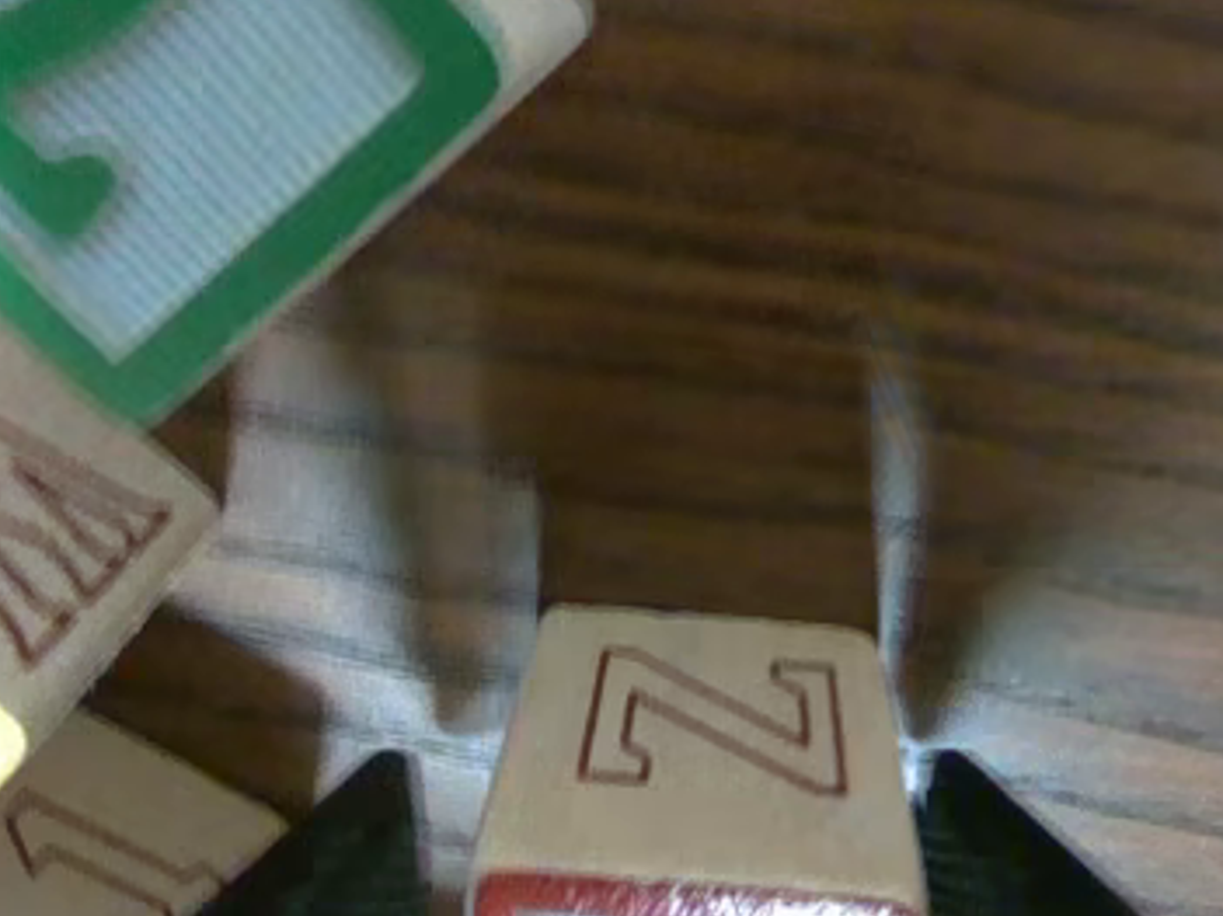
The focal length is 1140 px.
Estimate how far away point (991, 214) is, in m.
0.08
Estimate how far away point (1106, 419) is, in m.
0.09
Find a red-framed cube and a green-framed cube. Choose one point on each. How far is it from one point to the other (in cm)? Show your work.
Red-framed cube: pixel (702, 726), depth: about 8.6 cm
Green-framed cube: pixel (106, 85), depth: about 5.3 cm
Gap in the image plane: about 4.9 cm
Depth gap = 8.6 - 5.3 = 3.3 cm
Straight-line distance = sqrt(gap in the image plane^2 + depth gap^2) = sqrt(4.9^2 + 3.3^2) = 5.9 cm
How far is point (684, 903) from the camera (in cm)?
7.3
